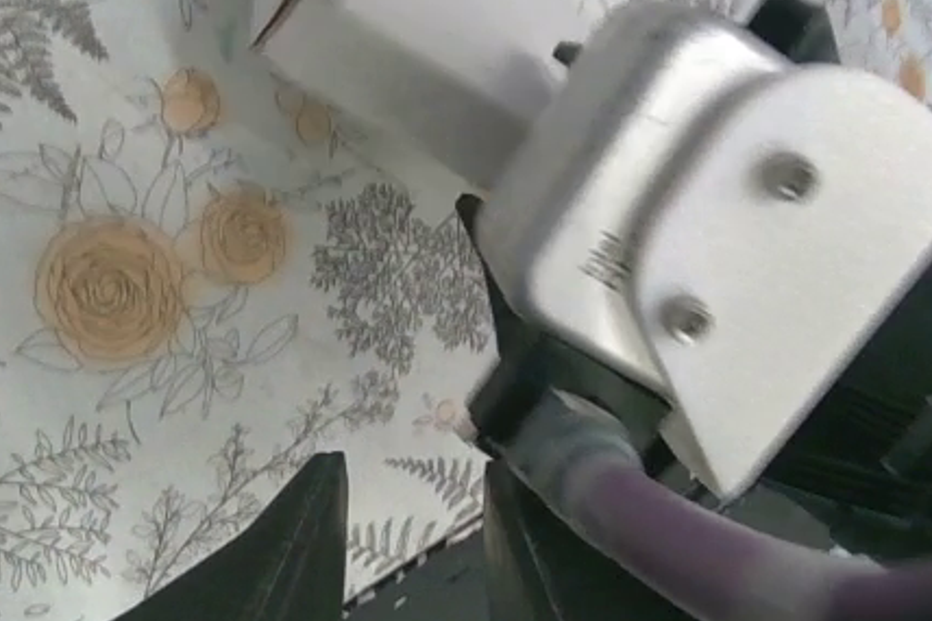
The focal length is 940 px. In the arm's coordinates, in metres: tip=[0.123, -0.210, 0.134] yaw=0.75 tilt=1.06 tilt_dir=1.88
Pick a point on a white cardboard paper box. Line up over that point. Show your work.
White cardboard paper box: pixel (412, 22)
Spot straight below the gripper: (135, 439)
Offset right in the picture ≈ 0.056 m
Offset up in the picture ≈ 0.111 m
Picture right, in the arm's axes = (cos(yaw), sin(yaw)) = (cos(0.75), sin(0.75)) = (0.732, 0.682)
Picture up, in the arm's axes = (-sin(yaw), cos(yaw)) = (-0.682, 0.732)
Move = offset right * picture right + offset up * picture up = 0.056 * (0.732, 0.682) + 0.111 * (-0.682, 0.732) = (-0.035, 0.119) m
Target = tip + move = (0.123, -0.210) + (-0.035, 0.119) = (0.088, -0.091) m
Length of the move = sqrt((-0.035)^2 + 0.119^2) = 0.124 m
Lined up before the move (within 0.02 m)? 0.124 >= 0.02, so no
